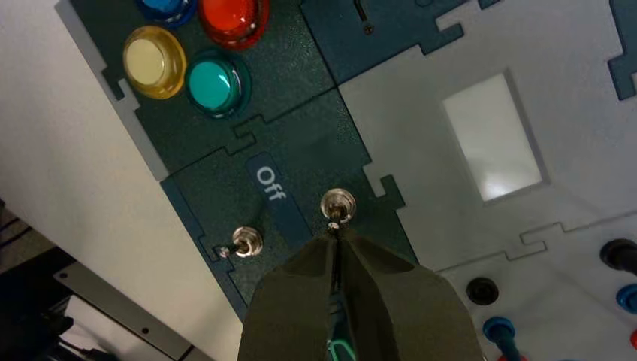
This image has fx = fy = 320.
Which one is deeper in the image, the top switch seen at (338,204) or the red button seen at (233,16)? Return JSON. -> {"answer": "top switch"}
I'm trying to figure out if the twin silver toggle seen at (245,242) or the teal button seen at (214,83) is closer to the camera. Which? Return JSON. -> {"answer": "teal button"}
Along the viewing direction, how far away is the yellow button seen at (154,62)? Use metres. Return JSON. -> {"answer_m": 0.146}
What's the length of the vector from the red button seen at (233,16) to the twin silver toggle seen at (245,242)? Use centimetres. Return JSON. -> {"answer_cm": 10.7}
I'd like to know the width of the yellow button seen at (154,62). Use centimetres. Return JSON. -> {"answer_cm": 2.9}
